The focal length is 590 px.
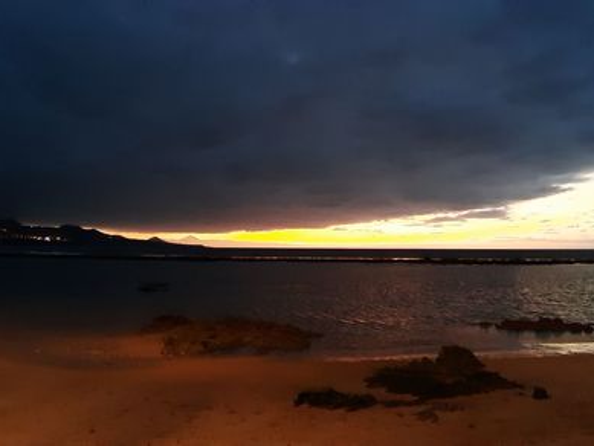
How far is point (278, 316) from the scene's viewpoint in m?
38.1

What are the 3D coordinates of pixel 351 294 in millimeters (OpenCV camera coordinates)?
(5320, 6842, 56382)

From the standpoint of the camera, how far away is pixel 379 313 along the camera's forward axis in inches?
1537

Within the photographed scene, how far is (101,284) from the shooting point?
224 feet

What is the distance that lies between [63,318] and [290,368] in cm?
2195

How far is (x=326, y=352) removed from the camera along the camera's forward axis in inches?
955

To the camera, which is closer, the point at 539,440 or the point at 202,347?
the point at 539,440

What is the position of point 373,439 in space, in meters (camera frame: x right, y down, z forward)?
(1.49, 4.21, 11.39)

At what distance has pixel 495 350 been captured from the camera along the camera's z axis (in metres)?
24.2

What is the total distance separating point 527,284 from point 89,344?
184 feet

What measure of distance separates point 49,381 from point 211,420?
683 centimetres

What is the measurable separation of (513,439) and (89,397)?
10388 millimetres

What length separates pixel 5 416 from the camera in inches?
530

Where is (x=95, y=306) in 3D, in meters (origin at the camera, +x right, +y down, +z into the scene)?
(-14.86, 6.17, 44.44)

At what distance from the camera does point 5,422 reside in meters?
12.9

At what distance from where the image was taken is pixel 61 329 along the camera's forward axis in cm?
3147

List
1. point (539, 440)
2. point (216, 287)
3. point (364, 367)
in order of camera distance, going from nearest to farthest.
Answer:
point (539, 440) → point (364, 367) → point (216, 287)

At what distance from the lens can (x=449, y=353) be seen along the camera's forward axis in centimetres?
1738

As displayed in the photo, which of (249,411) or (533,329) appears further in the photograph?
(533,329)

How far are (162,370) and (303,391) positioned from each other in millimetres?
6547

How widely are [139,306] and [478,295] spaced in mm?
29892

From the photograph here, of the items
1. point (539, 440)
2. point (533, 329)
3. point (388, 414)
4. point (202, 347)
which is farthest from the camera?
point (533, 329)
